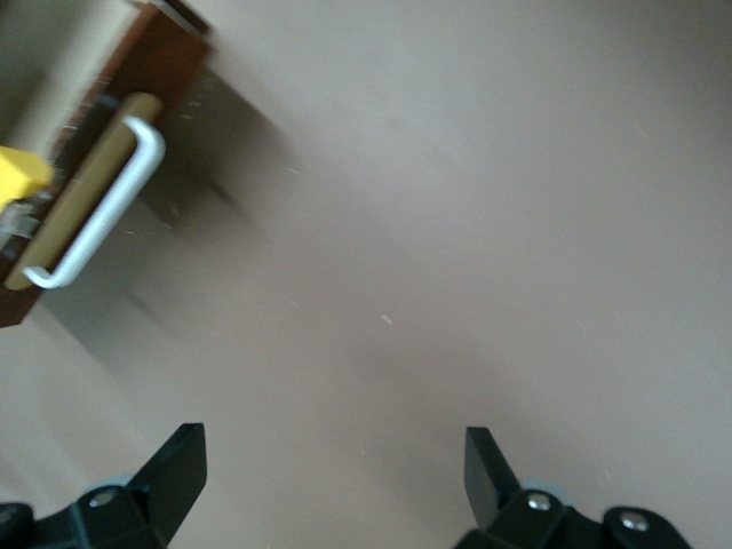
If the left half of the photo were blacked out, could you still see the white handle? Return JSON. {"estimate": "no"}
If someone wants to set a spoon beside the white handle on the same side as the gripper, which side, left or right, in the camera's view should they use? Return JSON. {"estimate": "right"}
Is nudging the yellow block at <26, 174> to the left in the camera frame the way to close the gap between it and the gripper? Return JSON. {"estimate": "no"}
